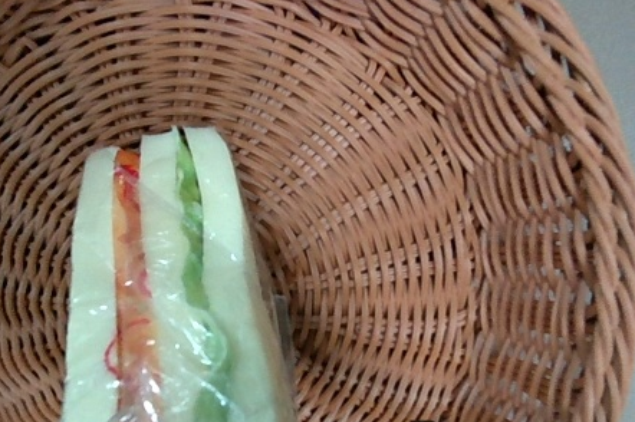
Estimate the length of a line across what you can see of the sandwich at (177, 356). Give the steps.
Physical size ≈ 5.3 cm
Opposite edges: (66, 356), (282, 356)
Apparent size = 282 - 66 = 216 px
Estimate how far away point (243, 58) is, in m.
0.192
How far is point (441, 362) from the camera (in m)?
0.211
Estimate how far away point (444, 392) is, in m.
0.214
